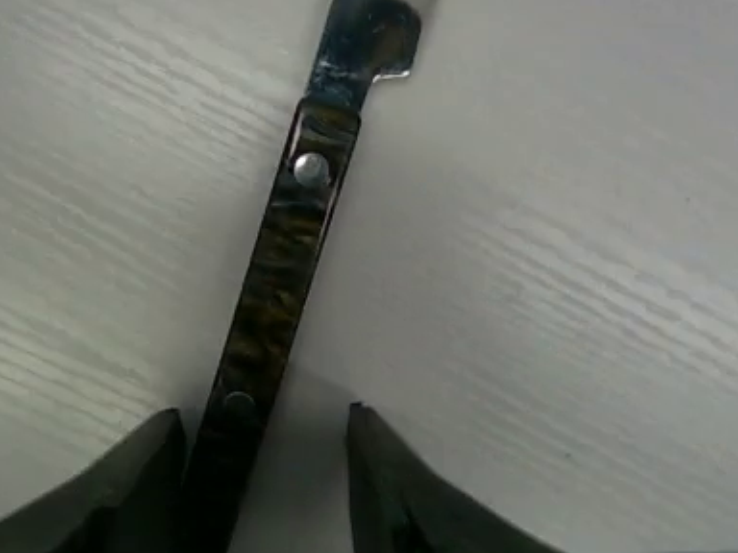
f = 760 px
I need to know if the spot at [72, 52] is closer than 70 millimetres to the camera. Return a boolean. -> False
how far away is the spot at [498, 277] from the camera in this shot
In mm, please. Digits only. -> 148
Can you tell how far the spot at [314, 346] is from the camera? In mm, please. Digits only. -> 147
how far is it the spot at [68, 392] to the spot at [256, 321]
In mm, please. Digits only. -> 41
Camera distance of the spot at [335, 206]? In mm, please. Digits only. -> 144
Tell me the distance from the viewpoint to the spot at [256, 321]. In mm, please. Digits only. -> 138
